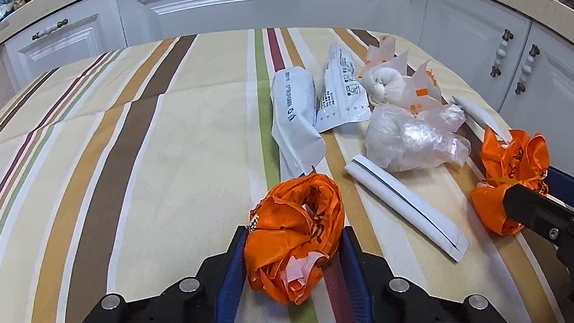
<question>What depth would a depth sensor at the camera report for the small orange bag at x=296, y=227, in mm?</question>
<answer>105</answer>
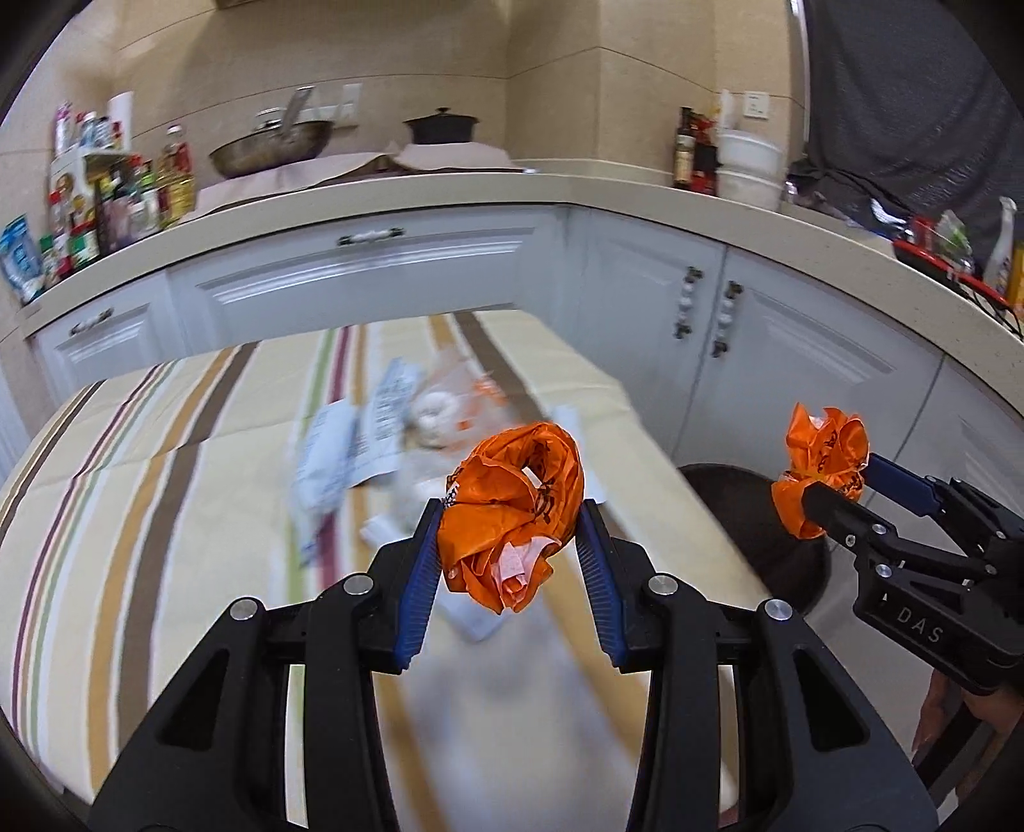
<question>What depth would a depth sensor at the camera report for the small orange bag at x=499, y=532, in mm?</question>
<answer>100</answer>
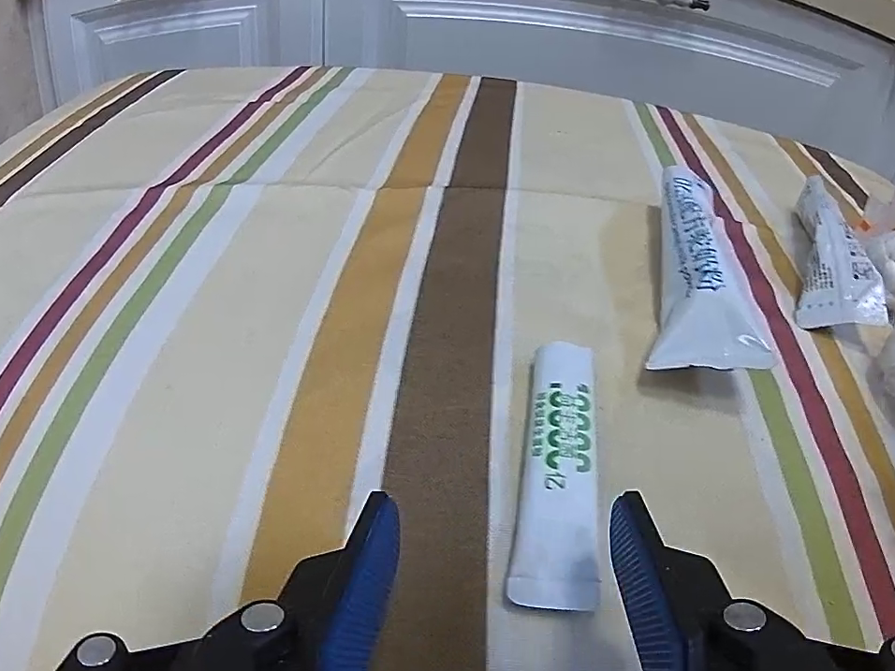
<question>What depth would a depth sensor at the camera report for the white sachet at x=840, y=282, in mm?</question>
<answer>228</answer>
